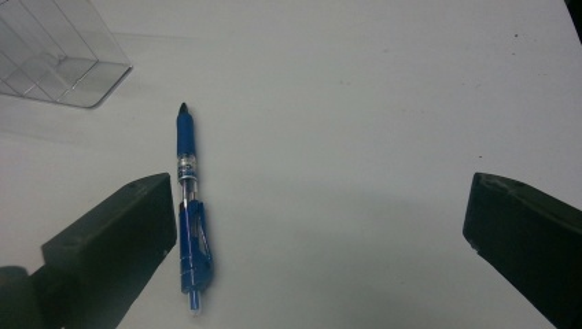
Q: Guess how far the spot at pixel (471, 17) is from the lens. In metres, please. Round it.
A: Estimated at 0.25 metres.
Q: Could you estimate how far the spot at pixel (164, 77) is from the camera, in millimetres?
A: 257 millimetres, roughly.
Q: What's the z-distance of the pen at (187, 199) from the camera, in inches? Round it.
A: 7 inches.
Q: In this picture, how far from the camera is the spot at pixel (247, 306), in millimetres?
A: It's roughly 143 millimetres from the lens.
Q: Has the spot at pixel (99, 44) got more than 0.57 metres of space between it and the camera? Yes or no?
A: no
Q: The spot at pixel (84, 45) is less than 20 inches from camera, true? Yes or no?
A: yes
